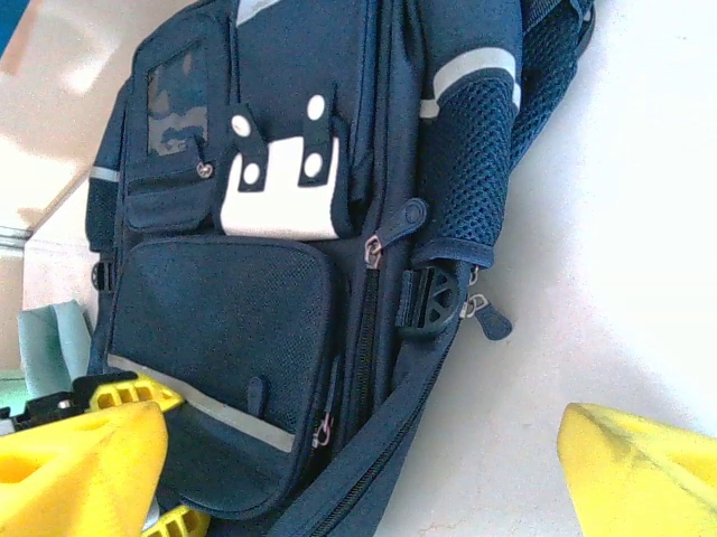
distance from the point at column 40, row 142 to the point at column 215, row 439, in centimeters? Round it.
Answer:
54
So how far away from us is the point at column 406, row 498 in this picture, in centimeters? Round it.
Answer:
25
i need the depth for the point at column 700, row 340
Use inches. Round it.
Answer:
7
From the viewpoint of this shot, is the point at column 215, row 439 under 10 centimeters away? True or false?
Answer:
False
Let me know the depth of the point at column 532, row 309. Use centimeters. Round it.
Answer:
22
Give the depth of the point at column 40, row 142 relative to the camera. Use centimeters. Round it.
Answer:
58
